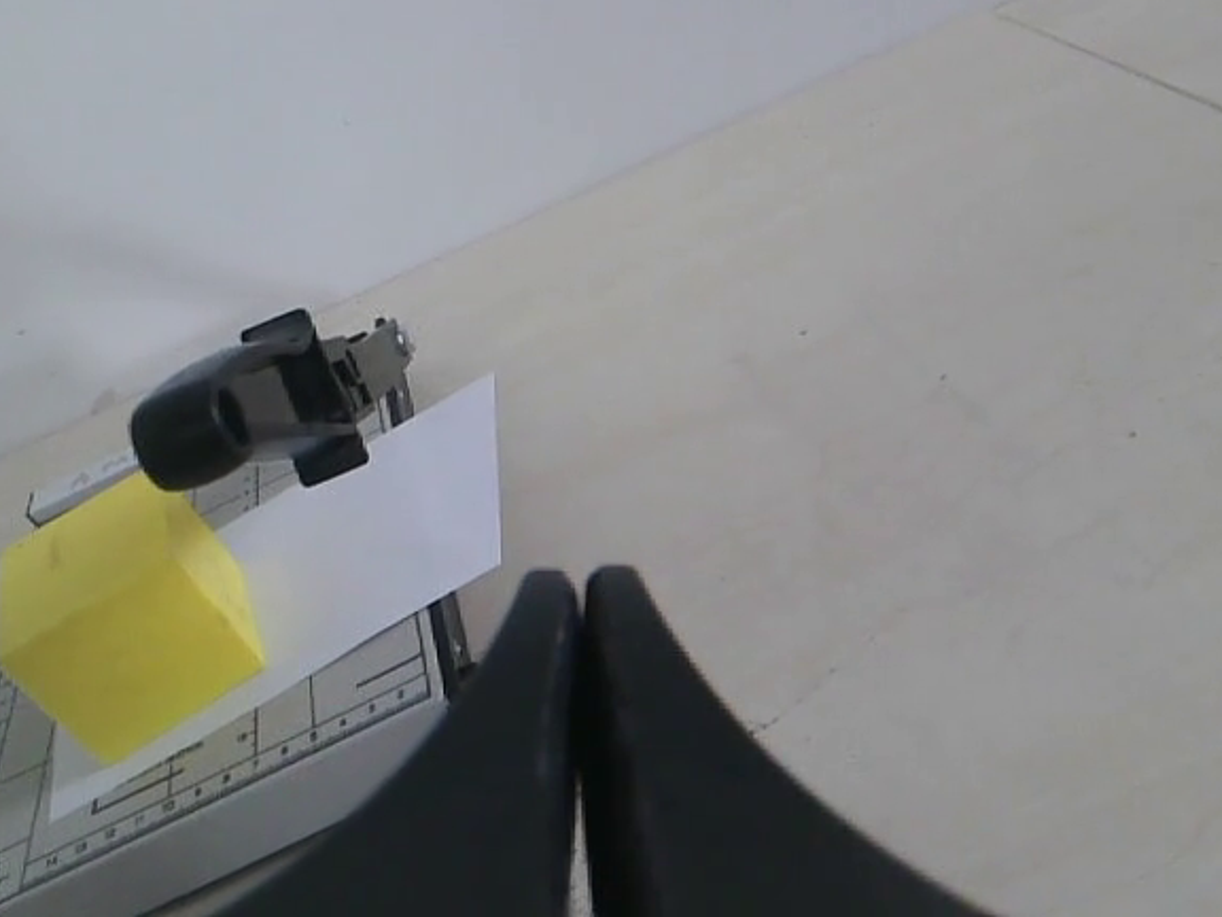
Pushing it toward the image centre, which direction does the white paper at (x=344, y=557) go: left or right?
right

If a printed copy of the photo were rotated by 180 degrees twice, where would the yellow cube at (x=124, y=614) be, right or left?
left

